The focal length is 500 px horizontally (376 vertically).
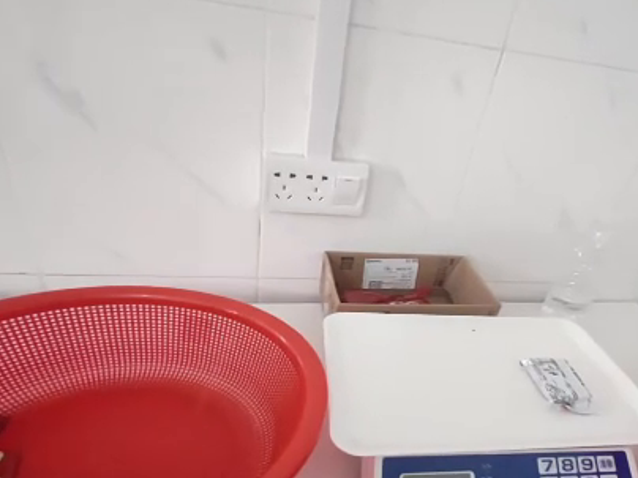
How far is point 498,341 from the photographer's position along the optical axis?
488 millimetres

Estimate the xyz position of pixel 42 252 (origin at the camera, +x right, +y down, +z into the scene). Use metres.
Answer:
(-0.314, 0.025, 0.653)

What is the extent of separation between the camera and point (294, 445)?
13.03 inches

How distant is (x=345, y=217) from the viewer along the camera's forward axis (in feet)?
2.123

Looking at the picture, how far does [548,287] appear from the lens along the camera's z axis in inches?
27.70

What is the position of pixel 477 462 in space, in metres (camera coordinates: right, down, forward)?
(0.126, 0.238, 0.364)

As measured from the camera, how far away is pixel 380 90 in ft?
1.881

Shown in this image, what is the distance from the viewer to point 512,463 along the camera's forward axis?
36.1 cm

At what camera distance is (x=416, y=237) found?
67.5 cm

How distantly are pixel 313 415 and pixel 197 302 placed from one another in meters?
0.197

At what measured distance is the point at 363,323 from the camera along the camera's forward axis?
0.514 meters

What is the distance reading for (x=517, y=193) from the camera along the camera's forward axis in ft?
2.150

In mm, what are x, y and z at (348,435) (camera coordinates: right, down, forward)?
(22, 198, 362)
